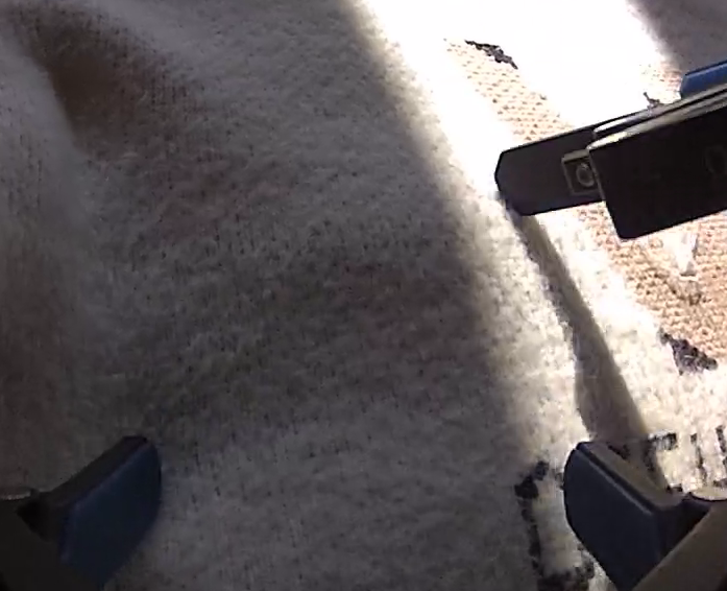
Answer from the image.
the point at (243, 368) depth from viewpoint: 16.5 centimeters
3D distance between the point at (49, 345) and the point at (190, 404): 3.1 centimeters
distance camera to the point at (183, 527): 14.4 centimeters
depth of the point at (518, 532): 16.6 centimeters
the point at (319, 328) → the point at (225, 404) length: 2.9 centimeters
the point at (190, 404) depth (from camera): 15.6 centimeters
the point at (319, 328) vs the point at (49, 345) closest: The point at (49, 345)
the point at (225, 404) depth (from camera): 15.9 centimeters
